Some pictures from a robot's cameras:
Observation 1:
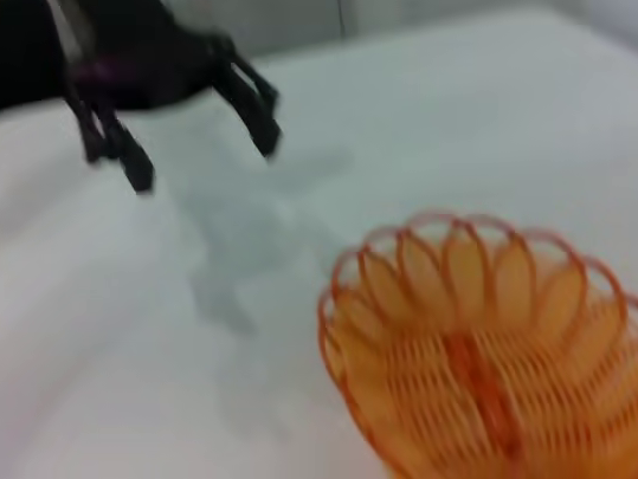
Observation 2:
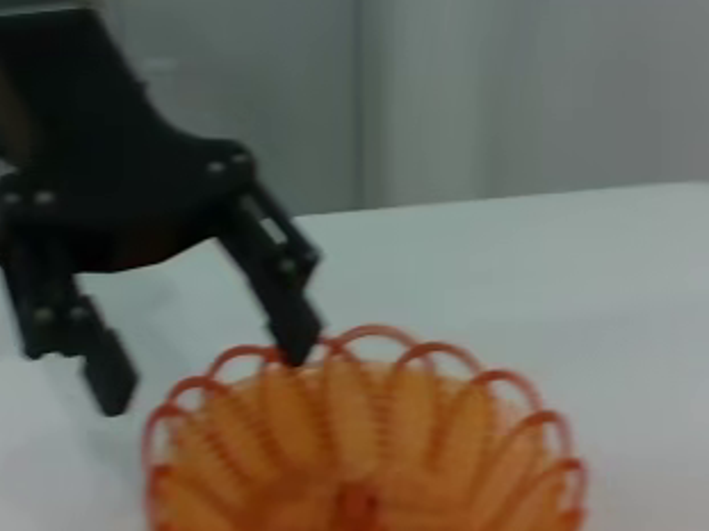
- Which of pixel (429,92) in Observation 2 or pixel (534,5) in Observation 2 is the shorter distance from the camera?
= pixel (534,5) in Observation 2
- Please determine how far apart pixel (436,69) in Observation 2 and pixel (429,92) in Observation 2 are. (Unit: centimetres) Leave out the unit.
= 3.2
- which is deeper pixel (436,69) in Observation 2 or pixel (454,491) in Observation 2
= pixel (436,69) in Observation 2
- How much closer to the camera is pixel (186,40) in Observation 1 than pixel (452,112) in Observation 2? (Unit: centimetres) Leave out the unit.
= 105.8
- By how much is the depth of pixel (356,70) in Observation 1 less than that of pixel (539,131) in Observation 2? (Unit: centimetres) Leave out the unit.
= 49.3
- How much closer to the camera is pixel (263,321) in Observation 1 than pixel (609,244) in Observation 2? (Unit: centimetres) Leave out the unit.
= 35.9
